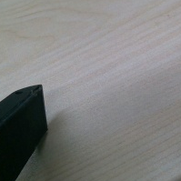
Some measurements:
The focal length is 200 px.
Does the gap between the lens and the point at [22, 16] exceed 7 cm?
yes
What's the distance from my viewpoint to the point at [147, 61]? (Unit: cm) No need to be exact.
about 11 cm
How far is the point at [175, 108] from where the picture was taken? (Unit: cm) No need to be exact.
about 10 cm
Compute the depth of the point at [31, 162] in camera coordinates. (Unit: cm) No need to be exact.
about 10 cm
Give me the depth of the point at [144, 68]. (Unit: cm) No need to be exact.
about 11 cm
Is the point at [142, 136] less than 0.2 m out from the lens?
yes
